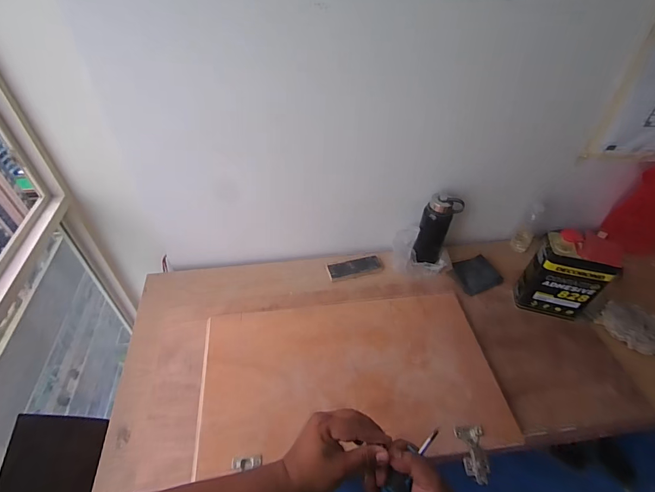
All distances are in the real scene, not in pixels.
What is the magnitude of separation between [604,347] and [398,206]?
679 millimetres

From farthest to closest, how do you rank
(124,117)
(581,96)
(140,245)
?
(140,245) > (581,96) > (124,117)

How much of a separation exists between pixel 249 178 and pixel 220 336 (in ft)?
1.507

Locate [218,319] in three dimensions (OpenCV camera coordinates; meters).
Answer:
(-0.312, 0.208, 1.017)

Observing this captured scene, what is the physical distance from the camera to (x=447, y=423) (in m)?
0.851

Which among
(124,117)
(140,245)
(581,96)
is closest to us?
(124,117)

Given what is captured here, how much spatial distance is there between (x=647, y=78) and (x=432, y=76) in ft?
1.673

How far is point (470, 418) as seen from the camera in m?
0.853

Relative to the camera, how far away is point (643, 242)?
3.974 feet

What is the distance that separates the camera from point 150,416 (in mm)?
862

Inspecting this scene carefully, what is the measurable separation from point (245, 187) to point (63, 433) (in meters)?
0.735

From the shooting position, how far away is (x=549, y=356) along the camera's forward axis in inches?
38.86

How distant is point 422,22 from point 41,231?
1.107 meters

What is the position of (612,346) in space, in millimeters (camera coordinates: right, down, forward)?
(788, 276, 1027)

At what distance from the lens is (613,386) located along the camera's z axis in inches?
37.29

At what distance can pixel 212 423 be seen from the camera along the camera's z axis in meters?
0.831

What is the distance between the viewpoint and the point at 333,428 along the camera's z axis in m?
0.444

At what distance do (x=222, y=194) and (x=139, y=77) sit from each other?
38.4 cm

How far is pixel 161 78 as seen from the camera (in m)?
0.803

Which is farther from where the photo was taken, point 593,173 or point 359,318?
point 593,173

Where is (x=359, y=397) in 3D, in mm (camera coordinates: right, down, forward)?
(74, 354, 857)

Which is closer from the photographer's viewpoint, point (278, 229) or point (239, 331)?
point (239, 331)

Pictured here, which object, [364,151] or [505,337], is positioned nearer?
[505,337]
